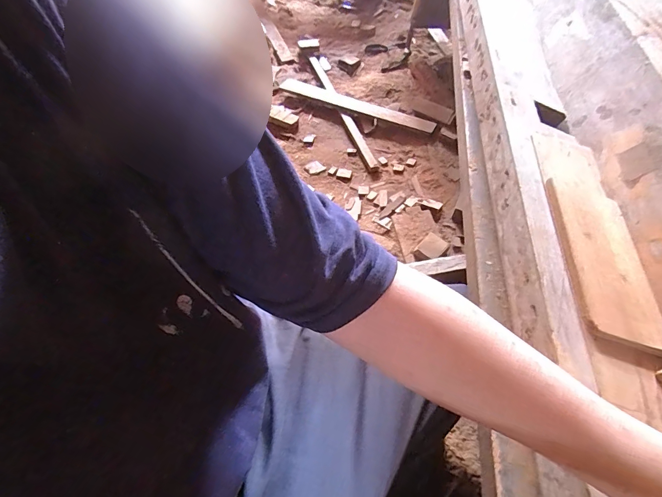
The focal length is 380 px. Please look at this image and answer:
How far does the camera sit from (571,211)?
0.457 metres

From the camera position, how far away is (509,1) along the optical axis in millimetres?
839

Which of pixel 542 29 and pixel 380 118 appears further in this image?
pixel 380 118

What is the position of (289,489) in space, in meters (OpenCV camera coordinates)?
(-0.045, 0.258, 0.405)

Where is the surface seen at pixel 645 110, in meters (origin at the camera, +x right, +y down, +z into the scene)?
(0.425, -0.186, 0.512)

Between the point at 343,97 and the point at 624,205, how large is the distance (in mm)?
851

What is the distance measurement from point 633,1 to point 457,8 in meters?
0.318

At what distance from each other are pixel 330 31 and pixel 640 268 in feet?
4.374

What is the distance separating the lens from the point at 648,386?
1.220 ft

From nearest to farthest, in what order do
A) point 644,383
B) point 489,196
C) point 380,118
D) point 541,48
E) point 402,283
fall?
point 402,283 < point 644,383 < point 489,196 < point 541,48 < point 380,118

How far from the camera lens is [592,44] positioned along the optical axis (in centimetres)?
62.6

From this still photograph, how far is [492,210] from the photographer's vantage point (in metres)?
0.506

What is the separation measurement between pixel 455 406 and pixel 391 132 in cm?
89.2

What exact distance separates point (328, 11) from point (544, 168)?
4.006ft

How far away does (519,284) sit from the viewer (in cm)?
42.2

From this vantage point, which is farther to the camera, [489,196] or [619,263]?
[489,196]

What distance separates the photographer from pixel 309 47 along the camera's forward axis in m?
1.312

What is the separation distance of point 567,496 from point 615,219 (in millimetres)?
338

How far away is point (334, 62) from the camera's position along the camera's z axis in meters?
1.282

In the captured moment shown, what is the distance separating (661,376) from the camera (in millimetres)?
377

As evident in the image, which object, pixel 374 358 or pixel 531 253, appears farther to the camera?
pixel 531 253

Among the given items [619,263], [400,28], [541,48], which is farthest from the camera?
[400,28]

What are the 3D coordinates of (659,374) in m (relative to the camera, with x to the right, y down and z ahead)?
(0.328, 0.126, 0.379)
